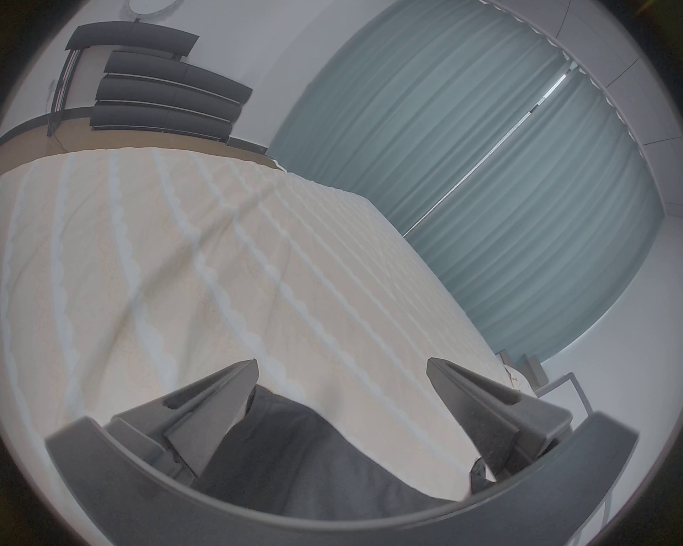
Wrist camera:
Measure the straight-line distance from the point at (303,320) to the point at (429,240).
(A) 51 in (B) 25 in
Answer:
(A) 51 in
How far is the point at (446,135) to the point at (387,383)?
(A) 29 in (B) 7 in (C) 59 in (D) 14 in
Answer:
(C) 59 in
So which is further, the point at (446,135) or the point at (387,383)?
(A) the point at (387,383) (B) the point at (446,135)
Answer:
(B) the point at (446,135)
